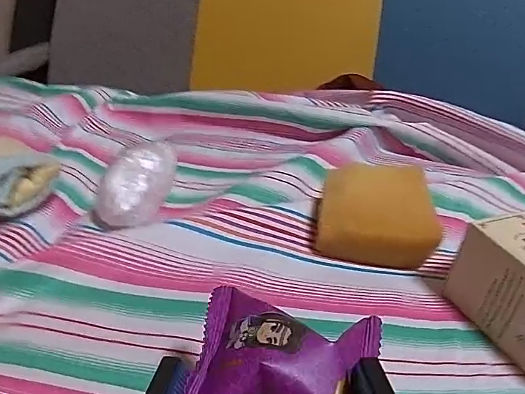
A rope from the camera is just long enough to reach the purple sachet at (x=263, y=382). Would it reach the yellow sponge too? Answer in JSON.
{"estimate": "no"}
To look directly at the yellow sponge, should a person facing the camera head-on turn left or right? Answer in JSON.
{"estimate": "left"}
First claim: the purple sachet at (x=263, y=382) is nearer the camera than the yellow sponge. Second claim: the yellow sponge is nearer the camera than the purple sachet at (x=263, y=382). Which is true, the second claim or the first claim? Answer in JSON.
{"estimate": "the first claim"}
If you subtract the horizontal image position of the purple sachet at (x=263, y=382) from that of the yellow sponge, measured from the left edge, is the result positive? Answer in JSON.
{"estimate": "yes"}
